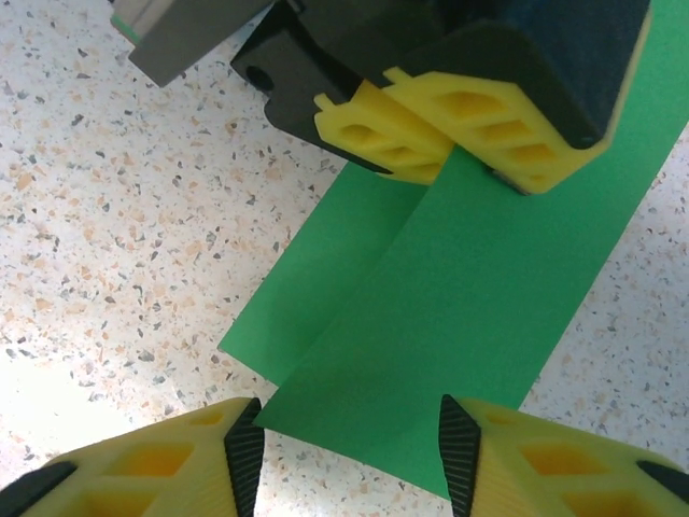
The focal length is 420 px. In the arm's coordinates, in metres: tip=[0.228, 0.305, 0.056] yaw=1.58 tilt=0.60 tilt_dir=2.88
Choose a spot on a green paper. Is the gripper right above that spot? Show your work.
Green paper: at (338, 247)
Going straight down, the gripper lands at: (326, 384)
Error right in the picture ~ 0.004 m
Error up in the picture ~ 0.045 m
Picture right, in the arm's axes = (cos(yaw), sin(yaw)) = (cos(1.58), sin(1.58)) = (-0.009, 1.000)
Picture up, in the arm's axes = (-sin(yaw), cos(yaw)) = (-1.000, -0.009)
Move = error right * picture right + error up * picture up = 0.004 * (-0.009, 1.000) + 0.045 * (-1.000, -0.009) = (-0.045, 0.004) m
Target = tip + move = (0.228, 0.305) + (-0.045, 0.004) = (0.183, 0.309) m
Distance to move = sqrt((-0.045)**2 + 0.004**2) = 0.045 m
Lined up (within 0.02 m)? 0.045 >= 0.02, so no
